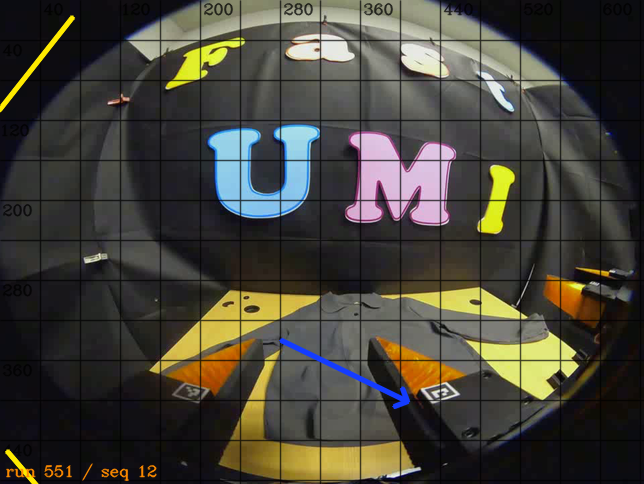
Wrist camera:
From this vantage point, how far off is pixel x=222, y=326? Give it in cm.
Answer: I'd say 54.6 cm.
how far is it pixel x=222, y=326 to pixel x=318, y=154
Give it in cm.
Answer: Straight line: 63.7 cm.
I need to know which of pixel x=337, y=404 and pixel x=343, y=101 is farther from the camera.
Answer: Pixel x=343, y=101 lies farther out.
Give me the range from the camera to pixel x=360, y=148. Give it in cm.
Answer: Roughly 54.2 cm.
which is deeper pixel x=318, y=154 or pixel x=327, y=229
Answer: Pixel x=327, y=229.
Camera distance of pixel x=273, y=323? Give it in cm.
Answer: The depth is 56.0 cm.
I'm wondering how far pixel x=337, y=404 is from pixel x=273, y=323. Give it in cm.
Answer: roughly 33.5 cm
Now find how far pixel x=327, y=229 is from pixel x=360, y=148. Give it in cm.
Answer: About 29.3 cm apart.
